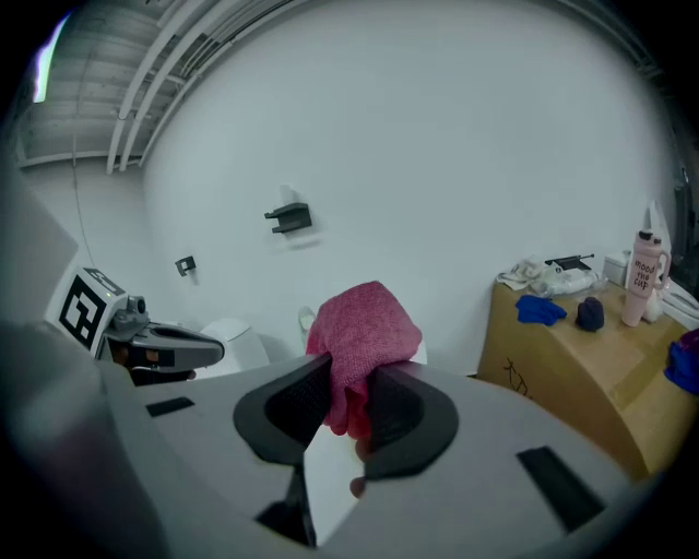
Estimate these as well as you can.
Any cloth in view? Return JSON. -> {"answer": true}
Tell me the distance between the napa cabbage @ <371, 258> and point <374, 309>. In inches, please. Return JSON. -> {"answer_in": null}
